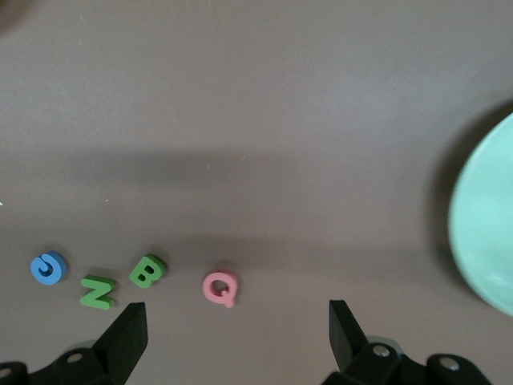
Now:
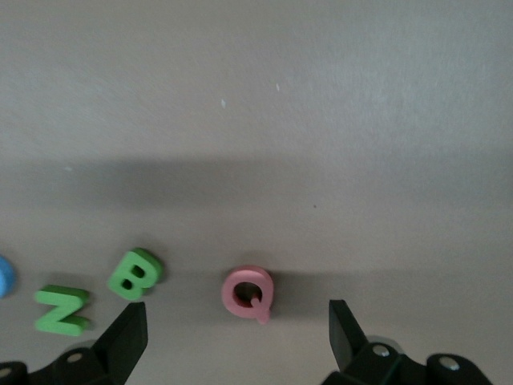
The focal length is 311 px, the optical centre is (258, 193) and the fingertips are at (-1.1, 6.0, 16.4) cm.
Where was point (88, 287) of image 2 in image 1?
[115, 278]
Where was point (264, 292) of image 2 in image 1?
[231, 287]
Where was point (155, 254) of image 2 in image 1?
[161, 259]
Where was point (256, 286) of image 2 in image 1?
[225, 283]
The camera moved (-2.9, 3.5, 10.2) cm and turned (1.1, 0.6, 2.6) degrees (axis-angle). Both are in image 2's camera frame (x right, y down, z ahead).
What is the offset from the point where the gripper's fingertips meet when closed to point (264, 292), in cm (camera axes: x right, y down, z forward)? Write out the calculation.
Same point in image 1: (231, 287)
Lens distortion: small
Without the rotation = (231, 287) rotated by (-1.1, -0.6, -2.6) degrees = (232, 295)
Parallax in x = 232 - 264 = -32 px
Pixels from centre = 232 - 258 = -26 px
Depth = (focal length * move right - pixels from centre * move ahead) / parallax = (311 * (-2.9) - (-26) * 10.2) / (-32) = (-901.9 - (-265.2)) / (-32) = -636.7 / (-32) = 19.9 cm
Right of the camera = (x - centre x) * depth / focal length = (264 - 258) * 19.9 / 311 = 0.4 cm
Down from the camera = (y - centre y) * depth / focal length = (292 - 193) * 19.9 / 311 = 6.3 cm
From the fingertips = (right, down, depth) - fingertips = (0.4, 6.3, 19.9) - (-1.1, 6.0, 16.4) = (1.5, 0.3, 3.5) cm
Between the fingers? no
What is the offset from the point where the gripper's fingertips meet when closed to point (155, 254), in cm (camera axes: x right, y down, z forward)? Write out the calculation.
Same point in image 1: (161, 259)
Lens distortion: small
Without the rotation = (161, 259) rotated by (-1.1, -0.6, -2.6) degrees = (160, 270)
Parallax in y = 270 - 254 = 16 px
Pixels from centre = 270 - 193 = 77 px
Depth = (focal length * move down - pixels from centre * move ahead) / parallax = (311 * 3.5 - 77 * 10.2) / 16 = (1088.5 - 785.4) / 16 = 303.1 / 16 = 18.9 cm
Right of the camera = (x - centre x) * depth / focal length = (155 - 258) * 18.9 / 311 = -6.3 cm
Down from the camera = (y - centre y) * depth / focal length = (254 - 193) * 18.9 / 311 = 3.7 cm
From the fingertips = (right, down, depth) - fingertips = (-6.3, 3.7, 18.9) - (-1.1, 6.0, 16.4) = (-5.2, -2.3, 2.5) cm
Between the fingers? no
